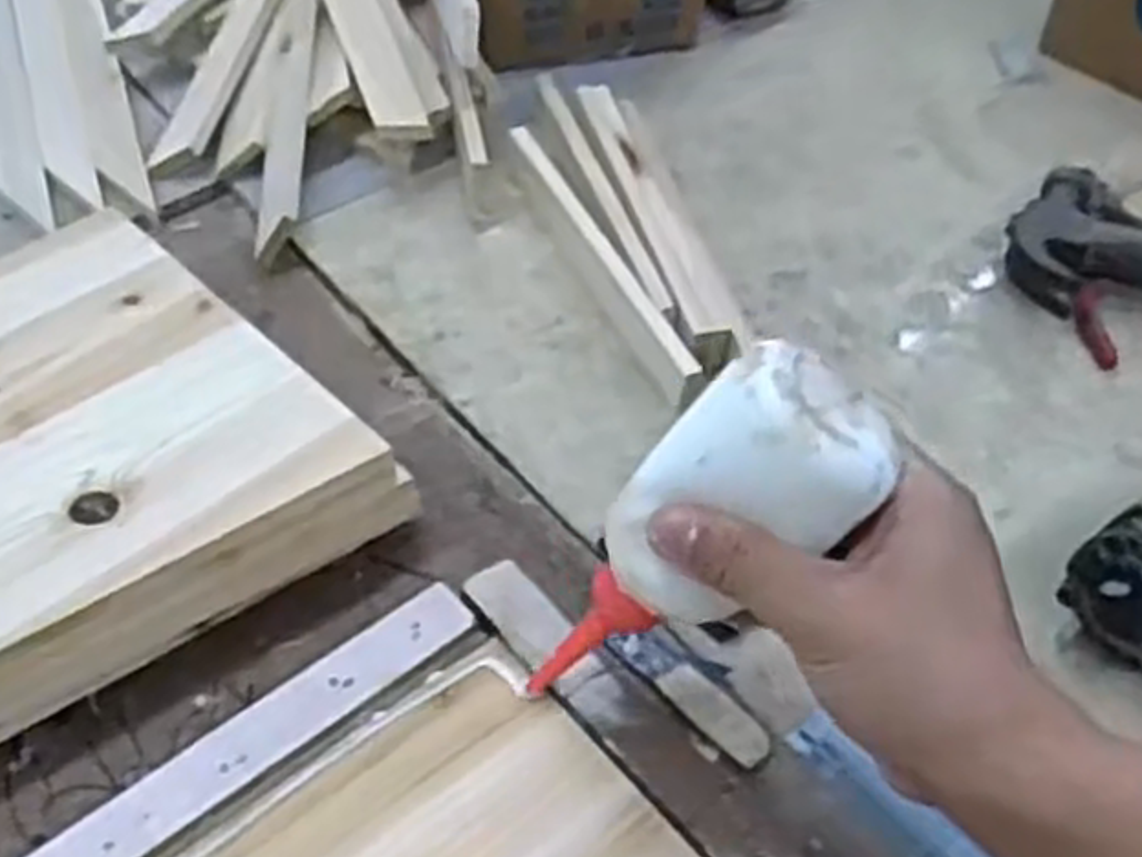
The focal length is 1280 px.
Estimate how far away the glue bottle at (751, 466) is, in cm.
44.9
